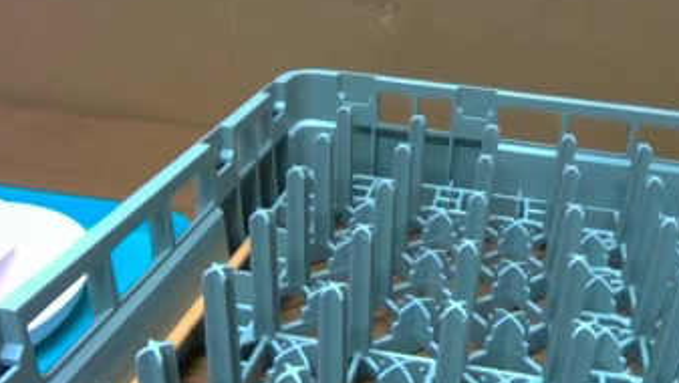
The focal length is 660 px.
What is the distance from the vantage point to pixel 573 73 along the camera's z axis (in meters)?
0.54

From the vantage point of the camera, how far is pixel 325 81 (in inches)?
20.34

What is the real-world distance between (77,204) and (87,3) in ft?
0.79

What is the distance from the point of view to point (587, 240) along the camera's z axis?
0.46 metres

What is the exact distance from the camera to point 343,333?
30.6cm

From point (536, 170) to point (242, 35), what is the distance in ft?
0.99

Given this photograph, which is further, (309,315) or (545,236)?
(545,236)

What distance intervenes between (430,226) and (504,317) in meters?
0.11

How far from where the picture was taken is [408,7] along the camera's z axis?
562 millimetres

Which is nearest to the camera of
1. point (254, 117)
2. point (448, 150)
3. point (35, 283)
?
point (35, 283)

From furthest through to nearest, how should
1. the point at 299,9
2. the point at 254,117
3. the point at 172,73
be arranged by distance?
the point at 172,73, the point at 299,9, the point at 254,117

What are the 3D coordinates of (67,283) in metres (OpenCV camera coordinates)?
(-0.107, 0.037, 0.279)

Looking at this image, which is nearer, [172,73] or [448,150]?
[448,150]

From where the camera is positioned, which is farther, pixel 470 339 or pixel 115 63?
pixel 115 63

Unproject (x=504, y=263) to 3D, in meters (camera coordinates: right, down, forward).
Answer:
(0.109, 0.047, 0.418)

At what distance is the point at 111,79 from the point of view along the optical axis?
68.3 centimetres

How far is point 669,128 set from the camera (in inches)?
17.87

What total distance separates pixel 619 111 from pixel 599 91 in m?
0.09

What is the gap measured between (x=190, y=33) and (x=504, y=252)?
14.52 inches

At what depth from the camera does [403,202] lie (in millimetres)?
455

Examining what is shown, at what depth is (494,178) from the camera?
19.94 inches

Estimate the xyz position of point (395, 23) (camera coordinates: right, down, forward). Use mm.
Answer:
(51, -148, 571)

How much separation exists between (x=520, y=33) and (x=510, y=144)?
111 mm
